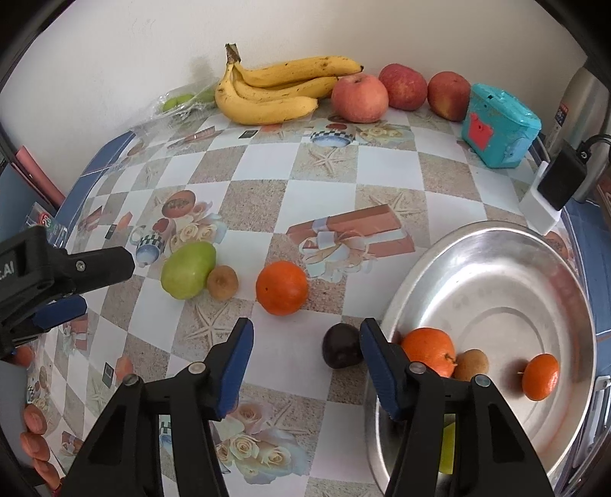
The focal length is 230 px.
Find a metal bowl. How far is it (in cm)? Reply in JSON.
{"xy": [491, 283], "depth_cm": 14.6}
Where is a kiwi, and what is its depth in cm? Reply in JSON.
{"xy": [221, 283], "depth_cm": 16.6}
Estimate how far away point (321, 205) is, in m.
0.204
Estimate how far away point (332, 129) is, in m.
0.253
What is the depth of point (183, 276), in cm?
16.0
